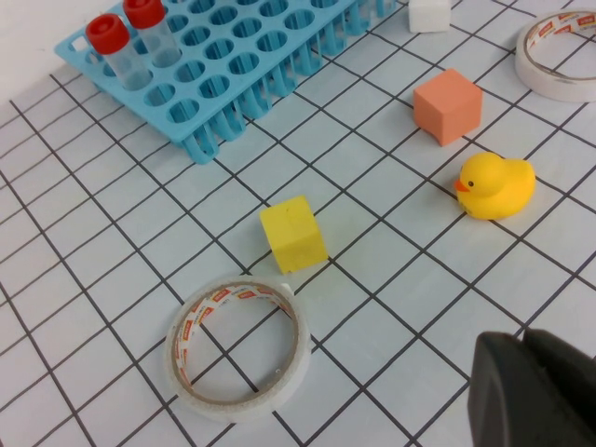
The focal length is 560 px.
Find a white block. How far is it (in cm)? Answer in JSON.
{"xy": [430, 14], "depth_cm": 50.5}
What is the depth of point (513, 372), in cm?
9.4
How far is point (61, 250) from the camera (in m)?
0.446
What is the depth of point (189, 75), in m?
0.482
